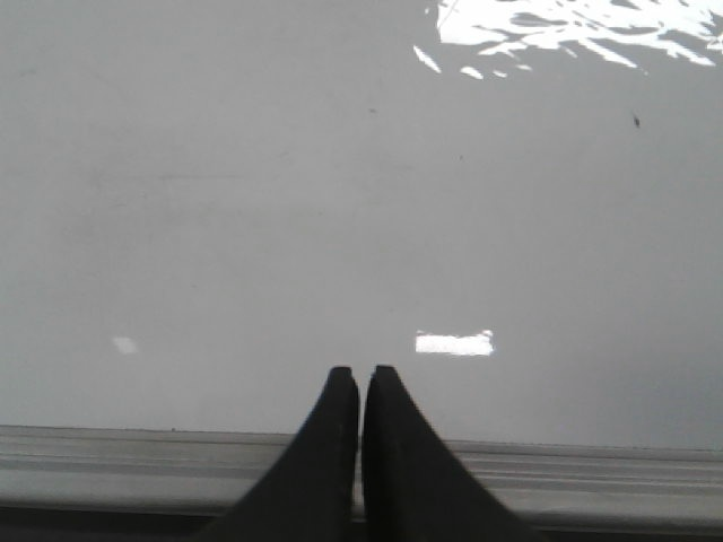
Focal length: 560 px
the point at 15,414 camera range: 20 centimetres
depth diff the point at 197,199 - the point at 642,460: 3 centimetres
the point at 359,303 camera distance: 20 centimetres
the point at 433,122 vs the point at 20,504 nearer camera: the point at 20,504
